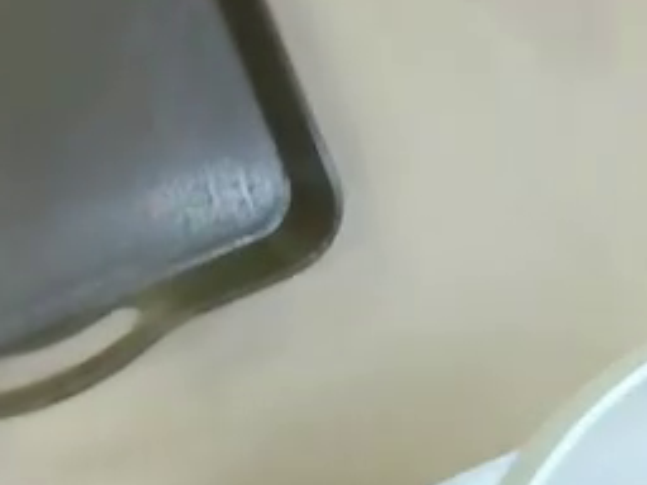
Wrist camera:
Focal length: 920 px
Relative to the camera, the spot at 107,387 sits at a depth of 39 cm.
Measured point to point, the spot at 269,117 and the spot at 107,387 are 14 cm apart.
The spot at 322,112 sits 41 cm from the camera.
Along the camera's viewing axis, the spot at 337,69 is 41 cm out.
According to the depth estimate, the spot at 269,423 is 41 cm from the camera.
